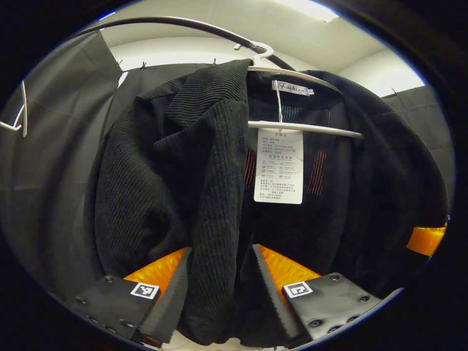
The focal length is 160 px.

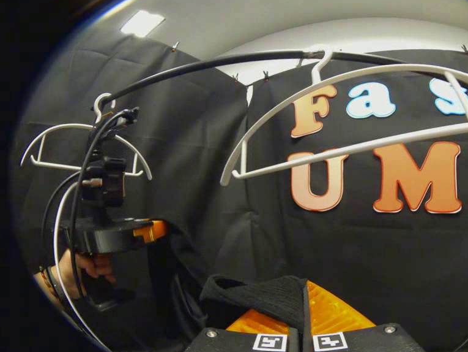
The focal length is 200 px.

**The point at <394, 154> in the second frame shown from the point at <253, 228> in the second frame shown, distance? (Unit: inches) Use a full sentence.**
A straight line from the point at <394, 154> in the second frame shown to the point at <253, 228> in the second frame shown would be 33.3 inches long.

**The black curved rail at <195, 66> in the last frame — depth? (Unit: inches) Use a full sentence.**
From the lens, the black curved rail at <195, 66> in the last frame is about 11.7 inches away.

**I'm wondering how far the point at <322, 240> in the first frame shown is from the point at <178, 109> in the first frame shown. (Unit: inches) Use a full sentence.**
The actual distance between the point at <178, 109> in the first frame shown and the point at <322, 240> in the first frame shown is close to 8.3 inches.

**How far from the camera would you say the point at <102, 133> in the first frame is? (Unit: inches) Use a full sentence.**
The camera is separated from the point at <102, 133> in the first frame by 25.4 inches.

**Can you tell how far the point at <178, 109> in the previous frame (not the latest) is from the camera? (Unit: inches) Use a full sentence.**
Seen from the camera, the point at <178, 109> in the previous frame (not the latest) lies at a depth of 5.6 inches.

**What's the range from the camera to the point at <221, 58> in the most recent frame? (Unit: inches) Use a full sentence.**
The point at <221, 58> in the most recent frame appears at a camera distance of 10.9 inches.

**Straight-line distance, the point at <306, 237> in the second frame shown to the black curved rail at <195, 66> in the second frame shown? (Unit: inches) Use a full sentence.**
In the real scene, the point at <306, 237> in the second frame shown and the black curved rail at <195, 66> in the second frame shown are separated by 35.5 inches, point to point.

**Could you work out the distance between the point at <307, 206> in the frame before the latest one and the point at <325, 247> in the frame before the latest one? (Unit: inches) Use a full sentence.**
In the real scene, the point at <307, 206> in the frame before the latest one and the point at <325, 247> in the frame before the latest one are separated by 2.1 inches, point to point.

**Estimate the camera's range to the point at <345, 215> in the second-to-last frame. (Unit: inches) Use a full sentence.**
Seen from the camera, the point at <345, 215> in the second-to-last frame lies at a depth of 4.3 inches.

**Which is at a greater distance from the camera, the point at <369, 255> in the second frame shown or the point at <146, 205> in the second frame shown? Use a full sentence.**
For the point at <369, 255> in the second frame shown versus the point at <146, 205> in the second frame shown, the deeper object is the point at <146, 205> in the second frame shown.

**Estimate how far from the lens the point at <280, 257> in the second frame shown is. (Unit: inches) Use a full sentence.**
Relative to the camera, the point at <280, 257> in the second frame shown sits at a depth of 38.1 inches.

